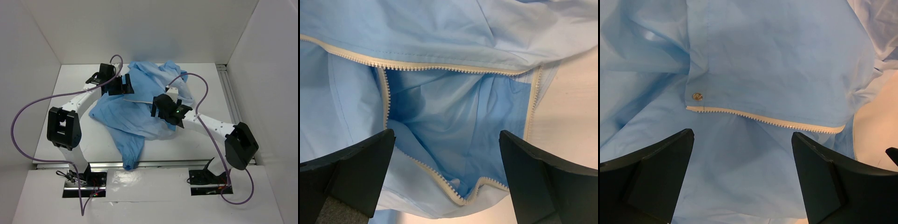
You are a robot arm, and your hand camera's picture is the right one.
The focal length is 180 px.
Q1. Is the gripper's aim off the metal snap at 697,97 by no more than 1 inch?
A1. no

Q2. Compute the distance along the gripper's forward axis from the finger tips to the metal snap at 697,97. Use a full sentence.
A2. Moving straight along its axis, the tool tip reaches the level of the metal snap at 697,97 after 2.4 inches.

